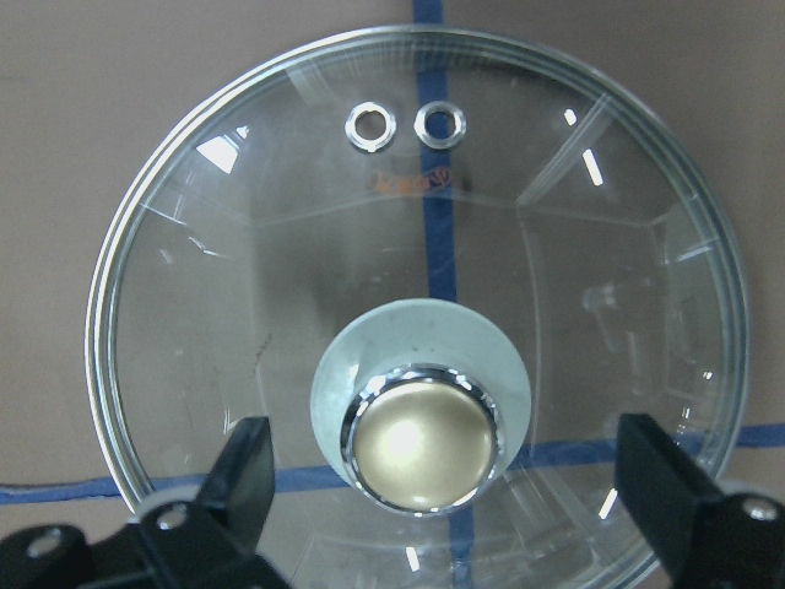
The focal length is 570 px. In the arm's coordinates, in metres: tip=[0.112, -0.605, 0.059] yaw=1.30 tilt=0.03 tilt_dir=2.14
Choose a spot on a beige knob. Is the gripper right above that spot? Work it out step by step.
Beige knob: pixel (423, 436)
Where the gripper would land: (443, 431)
Error right in the image ~ -0.006 m
Error up in the image ~ 0.004 m
Image right, in the arm's axes = (cos(yaw), sin(yaw)) = (cos(1.30), sin(1.30)) = (0.267, 0.964)
Image up, in the arm's axes = (-sin(yaw), cos(yaw)) = (-0.964, 0.267)
Move = error right * image right + error up * image up = -0.006 * (0.267, 0.964) + 0.004 * (-0.964, 0.267) = (-0.005, -0.005) m
Target = tip + move = (0.112, -0.605) + (-0.005, -0.005) = (0.107, -0.610) m
Length of the move = sqrt((-0.005)**2 + (-0.005)**2) = 0.007 m
Lined up (within 0.02 m)? 0.007 < 0.02, so yes
